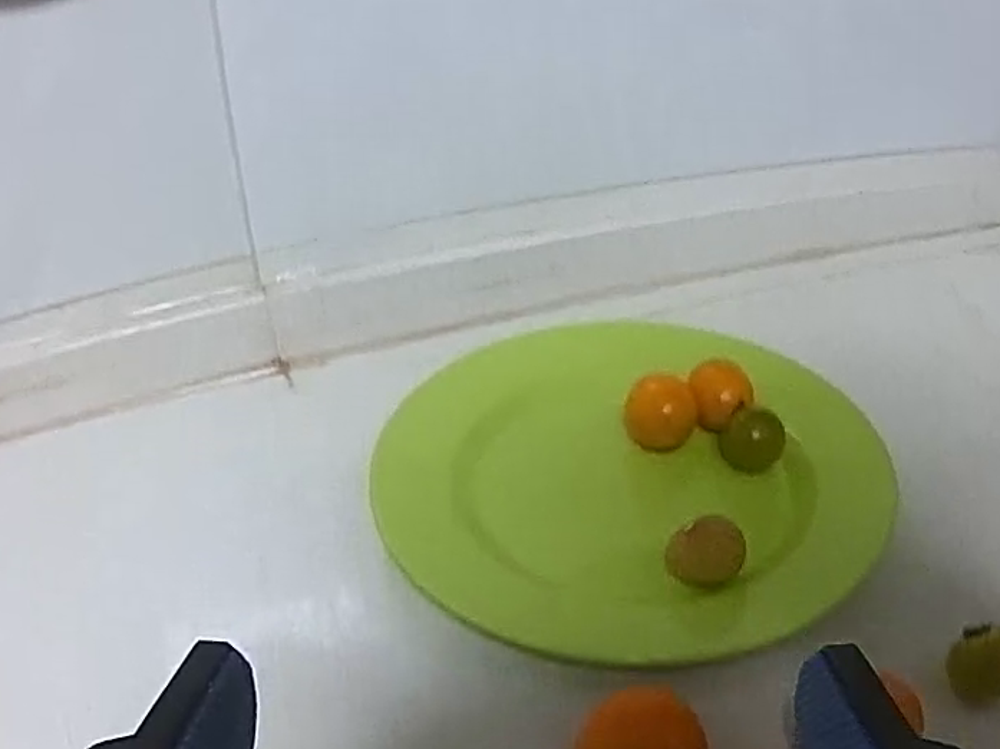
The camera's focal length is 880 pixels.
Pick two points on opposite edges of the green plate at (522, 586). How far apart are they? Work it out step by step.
Real size: about 21.5 cm
Edges: (368, 495), (898, 495)
Size in the image = 898 - 368 = 530 px
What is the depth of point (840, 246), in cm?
56.2
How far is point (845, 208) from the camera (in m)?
0.548
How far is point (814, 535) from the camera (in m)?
0.329
